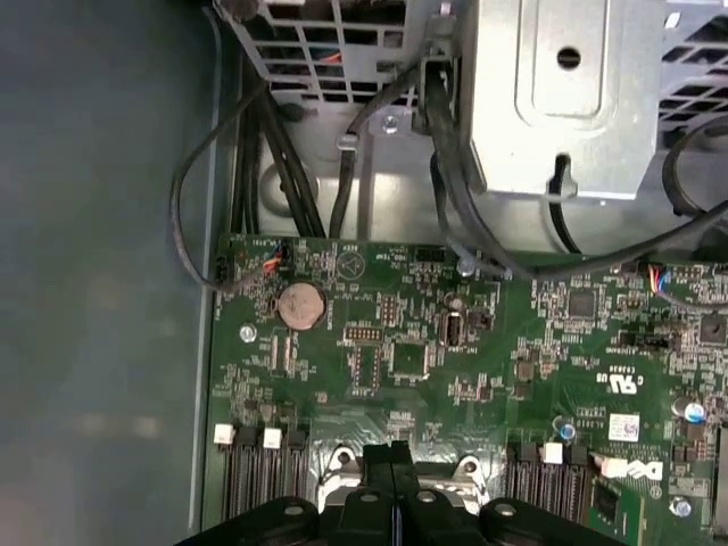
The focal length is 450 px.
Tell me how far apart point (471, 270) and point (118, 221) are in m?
0.137

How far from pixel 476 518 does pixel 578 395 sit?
11.5 centimetres

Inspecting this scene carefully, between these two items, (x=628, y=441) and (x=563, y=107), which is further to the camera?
(x=628, y=441)

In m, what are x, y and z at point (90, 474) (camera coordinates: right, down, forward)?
(-0.074, 0.054, 0.122)

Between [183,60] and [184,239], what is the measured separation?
2.56 inches

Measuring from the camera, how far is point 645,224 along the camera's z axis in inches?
8.24

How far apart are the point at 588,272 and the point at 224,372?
164 millimetres

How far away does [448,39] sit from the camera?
0.466 feet

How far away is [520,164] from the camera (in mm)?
117

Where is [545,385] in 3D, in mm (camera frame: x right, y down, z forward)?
(81, 47, 198)

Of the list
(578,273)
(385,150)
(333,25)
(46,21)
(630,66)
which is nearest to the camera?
(46,21)

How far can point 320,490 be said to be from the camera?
0.649 ft

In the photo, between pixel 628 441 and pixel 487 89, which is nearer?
pixel 487 89

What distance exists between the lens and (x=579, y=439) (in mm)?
196

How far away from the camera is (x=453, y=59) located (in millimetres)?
137

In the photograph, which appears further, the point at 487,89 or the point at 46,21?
the point at 487,89

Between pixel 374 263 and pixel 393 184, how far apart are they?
1.61 inches

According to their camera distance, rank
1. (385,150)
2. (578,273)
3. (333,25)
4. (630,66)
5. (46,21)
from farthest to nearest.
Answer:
(385,150), (578,273), (333,25), (630,66), (46,21)

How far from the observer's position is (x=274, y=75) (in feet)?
0.591

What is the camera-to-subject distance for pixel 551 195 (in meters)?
0.120

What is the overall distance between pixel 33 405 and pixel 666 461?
0.234 m

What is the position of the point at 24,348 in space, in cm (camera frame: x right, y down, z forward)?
(-7.0, 1.5, 9.3)

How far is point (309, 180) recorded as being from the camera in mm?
217
